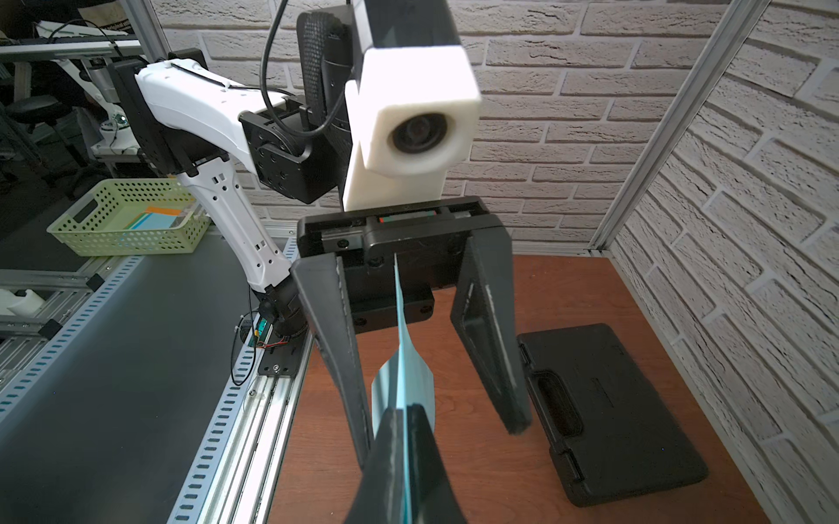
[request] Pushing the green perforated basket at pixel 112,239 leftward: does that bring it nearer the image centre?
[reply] no
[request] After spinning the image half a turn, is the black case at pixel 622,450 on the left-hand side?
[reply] yes
